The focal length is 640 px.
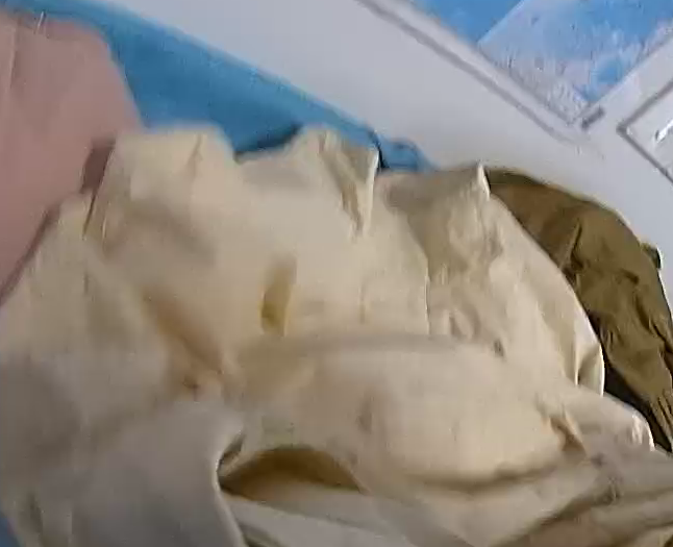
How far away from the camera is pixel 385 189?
0.480 m

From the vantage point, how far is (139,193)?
0.896 ft

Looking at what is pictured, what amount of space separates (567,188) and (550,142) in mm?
66

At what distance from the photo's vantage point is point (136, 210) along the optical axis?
0.884 feet

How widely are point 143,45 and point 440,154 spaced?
276 millimetres

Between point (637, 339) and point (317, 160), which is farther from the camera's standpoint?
point (637, 339)

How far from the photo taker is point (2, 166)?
9.70 inches

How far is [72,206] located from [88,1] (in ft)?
0.737

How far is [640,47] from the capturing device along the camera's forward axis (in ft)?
1.642

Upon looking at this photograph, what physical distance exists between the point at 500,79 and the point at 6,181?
0.400 m

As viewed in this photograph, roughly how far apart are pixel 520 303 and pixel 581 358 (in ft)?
0.214

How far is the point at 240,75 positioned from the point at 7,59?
0.777 feet

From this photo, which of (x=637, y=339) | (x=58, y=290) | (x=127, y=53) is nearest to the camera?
(x=58, y=290)

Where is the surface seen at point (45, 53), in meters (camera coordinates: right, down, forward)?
(-0.135, -0.107, 0.262)

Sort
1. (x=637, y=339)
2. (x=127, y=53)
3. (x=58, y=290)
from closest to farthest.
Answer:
(x=58, y=290) → (x=127, y=53) → (x=637, y=339)

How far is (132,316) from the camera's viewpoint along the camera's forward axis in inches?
9.44

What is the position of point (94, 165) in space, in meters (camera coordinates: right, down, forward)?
(-0.111, -0.054, 0.278)

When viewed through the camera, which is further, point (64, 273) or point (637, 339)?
point (637, 339)

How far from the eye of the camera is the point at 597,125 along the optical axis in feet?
1.842

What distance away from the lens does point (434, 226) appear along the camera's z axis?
46.7 cm

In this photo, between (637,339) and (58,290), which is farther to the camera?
(637,339)

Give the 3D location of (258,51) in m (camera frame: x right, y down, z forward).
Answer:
(-0.064, -0.171, 0.470)

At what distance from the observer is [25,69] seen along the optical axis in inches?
9.97
